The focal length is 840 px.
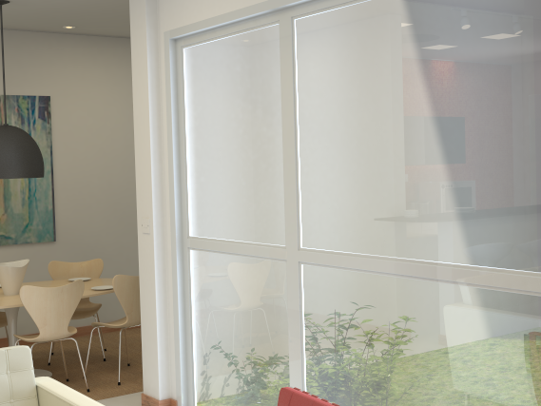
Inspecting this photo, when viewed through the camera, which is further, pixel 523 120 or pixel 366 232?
pixel 366 232

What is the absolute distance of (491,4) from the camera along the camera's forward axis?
3602mm

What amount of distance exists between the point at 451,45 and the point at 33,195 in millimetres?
5886

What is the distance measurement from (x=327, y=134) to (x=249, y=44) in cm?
94

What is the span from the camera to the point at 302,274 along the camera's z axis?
15.9ft

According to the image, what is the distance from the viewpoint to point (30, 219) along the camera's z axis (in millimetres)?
8670

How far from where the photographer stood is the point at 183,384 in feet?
19.7

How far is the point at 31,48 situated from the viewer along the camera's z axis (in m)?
8.65

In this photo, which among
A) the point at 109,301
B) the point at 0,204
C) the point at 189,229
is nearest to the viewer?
the point at 189,229

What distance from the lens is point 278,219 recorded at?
197 inches

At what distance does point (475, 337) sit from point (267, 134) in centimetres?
188

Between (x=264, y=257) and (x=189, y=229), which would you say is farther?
(x=189, y=229)

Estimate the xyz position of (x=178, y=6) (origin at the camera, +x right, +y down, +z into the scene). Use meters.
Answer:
(-0.63, -1.34, 5.73)

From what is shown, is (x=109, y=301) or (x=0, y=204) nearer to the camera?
(x=0, y=204)

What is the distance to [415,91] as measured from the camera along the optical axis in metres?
4.01

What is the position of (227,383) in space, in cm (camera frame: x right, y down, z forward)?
(-28, 119, 558)

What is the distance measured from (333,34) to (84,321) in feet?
18.2

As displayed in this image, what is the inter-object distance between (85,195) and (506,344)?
6.20 meters

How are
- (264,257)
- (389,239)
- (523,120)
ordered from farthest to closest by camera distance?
(264,257) → (389,239) → (523,120)

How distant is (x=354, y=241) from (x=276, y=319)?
906 millimetres

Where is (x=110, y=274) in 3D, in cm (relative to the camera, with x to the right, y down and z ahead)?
(-173, 77, 920)

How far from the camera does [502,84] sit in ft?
11.7

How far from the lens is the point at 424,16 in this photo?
3932 millimetres
